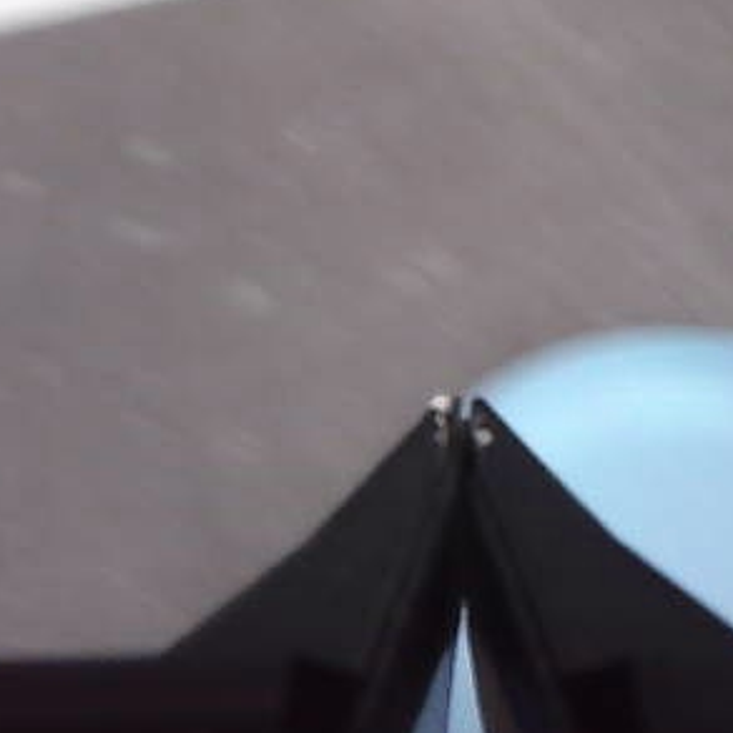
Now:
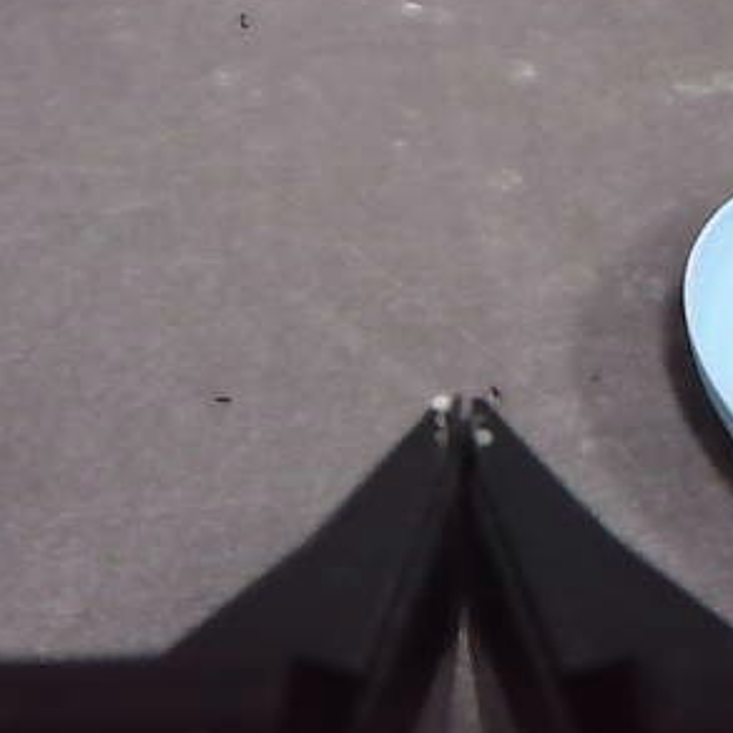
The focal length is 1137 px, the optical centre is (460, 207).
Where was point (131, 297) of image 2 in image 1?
out of view
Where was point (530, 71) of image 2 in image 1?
[256, 294]
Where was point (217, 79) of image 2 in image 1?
out of view
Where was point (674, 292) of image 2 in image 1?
hidden
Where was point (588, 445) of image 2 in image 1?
out of view
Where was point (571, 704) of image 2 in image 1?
on the gripper
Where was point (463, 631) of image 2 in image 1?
on the gripper
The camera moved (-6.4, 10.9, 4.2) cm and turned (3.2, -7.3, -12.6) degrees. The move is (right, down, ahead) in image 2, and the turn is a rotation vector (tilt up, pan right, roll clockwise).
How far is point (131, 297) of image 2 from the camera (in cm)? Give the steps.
In image 1: out of view, so can't triangulate
Depth ~ 33.2 cm
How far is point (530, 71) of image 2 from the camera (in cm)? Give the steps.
In image 1: (256, 294)
Lens distortion: small
Without the rotation = (256, 294) rotated by (-3.2, 7.3, 12.6) degrees = (380, 325)
Disparity in y = 325 - 71 = 254 px
Pixels from centre = 325 - 207 = 118 px
Depth = (focal length * move down - pixels from centre * move ahead) / disparity = (1137 * 10.9 - 118 * 4.2) / 254 = (12393.3 - 495.6) / 254 = 11897.7 / 254 = 46.8 cm
